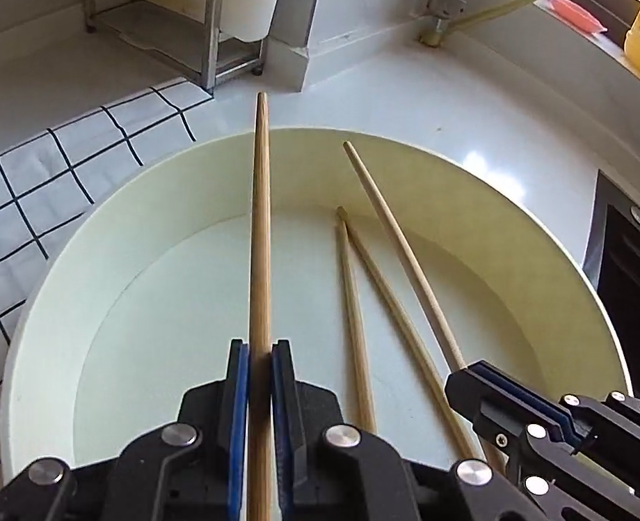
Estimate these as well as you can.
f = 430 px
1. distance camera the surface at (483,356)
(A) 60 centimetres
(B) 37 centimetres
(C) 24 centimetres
C
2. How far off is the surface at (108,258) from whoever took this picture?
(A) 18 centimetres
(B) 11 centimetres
A
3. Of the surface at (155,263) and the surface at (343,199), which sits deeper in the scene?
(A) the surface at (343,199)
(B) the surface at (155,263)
A
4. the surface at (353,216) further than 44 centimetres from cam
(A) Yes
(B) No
B
